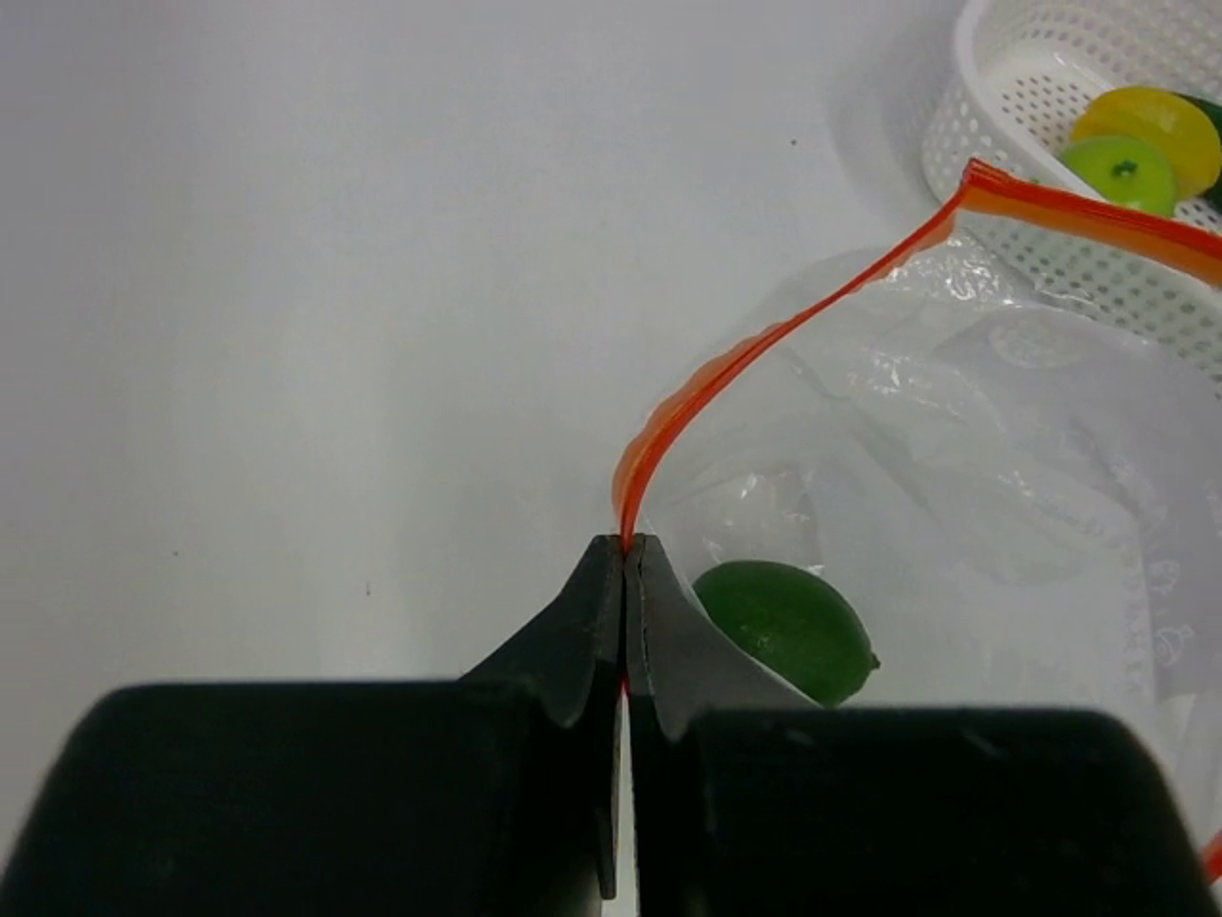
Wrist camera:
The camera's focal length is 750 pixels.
the apple @ (1127, 170) depth from viewpoint (cm):
40.6
the apple @ (1127, 170) len (cm):
6.5
Distance (the yellow fruit @ (1142, 113), the white perforated basket @ (1033, 58)) (cm):
10.9
